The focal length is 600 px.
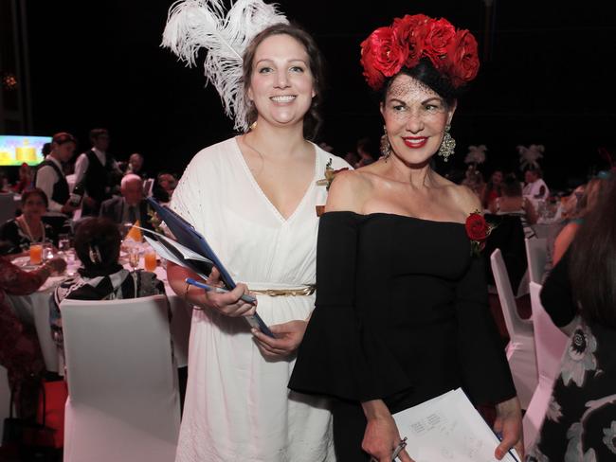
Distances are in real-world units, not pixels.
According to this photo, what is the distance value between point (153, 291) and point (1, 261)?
885 mm

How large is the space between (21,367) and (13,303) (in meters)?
0.70

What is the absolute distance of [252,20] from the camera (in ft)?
6.20

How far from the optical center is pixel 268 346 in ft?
5.10

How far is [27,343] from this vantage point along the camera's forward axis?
302 centimetres

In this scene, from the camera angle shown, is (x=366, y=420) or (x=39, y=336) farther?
(x=39, y=336)

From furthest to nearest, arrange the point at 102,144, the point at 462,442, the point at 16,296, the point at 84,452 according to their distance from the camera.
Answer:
the point at 102,144 > the point at 16,296 > the point at 84,452 > the point at 462,442

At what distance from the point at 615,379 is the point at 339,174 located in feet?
2.40

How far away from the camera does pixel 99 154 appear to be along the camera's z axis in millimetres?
7309

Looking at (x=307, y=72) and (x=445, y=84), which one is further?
(x=307, y=72)

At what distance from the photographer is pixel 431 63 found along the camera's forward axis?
1.40 meters

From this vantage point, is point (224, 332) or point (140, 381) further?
point (140, 381)

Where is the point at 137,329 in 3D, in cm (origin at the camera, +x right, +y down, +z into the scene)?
(-66, 38, 232)

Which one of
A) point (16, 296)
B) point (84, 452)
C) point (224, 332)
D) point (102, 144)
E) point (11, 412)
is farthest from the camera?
point (102, 144)

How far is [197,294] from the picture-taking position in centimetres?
161

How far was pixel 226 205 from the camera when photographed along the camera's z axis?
64.1 inches

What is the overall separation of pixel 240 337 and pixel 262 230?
1.01 ft

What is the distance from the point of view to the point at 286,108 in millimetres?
1653

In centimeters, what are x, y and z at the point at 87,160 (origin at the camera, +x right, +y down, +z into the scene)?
(-265, -85, 724)

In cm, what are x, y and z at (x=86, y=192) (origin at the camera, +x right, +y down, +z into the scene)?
(-258, -45, 703)

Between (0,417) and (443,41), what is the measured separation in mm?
2616

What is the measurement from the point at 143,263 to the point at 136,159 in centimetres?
548

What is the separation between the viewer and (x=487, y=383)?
1481 millimetres
